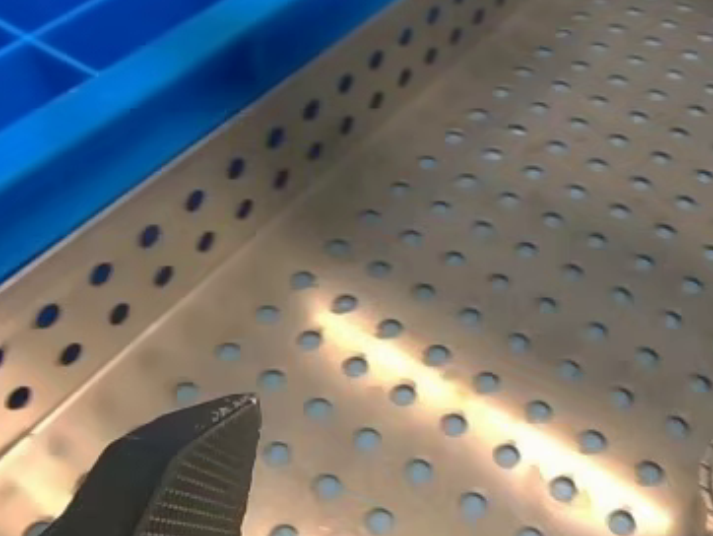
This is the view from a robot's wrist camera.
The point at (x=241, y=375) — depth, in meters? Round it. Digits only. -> 0.21
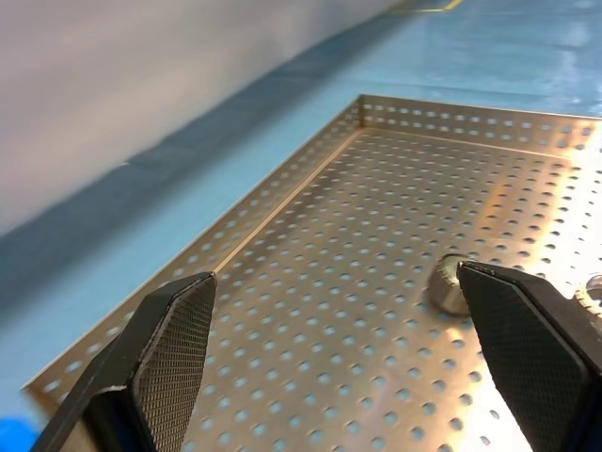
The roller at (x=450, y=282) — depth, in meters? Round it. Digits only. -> 0.24
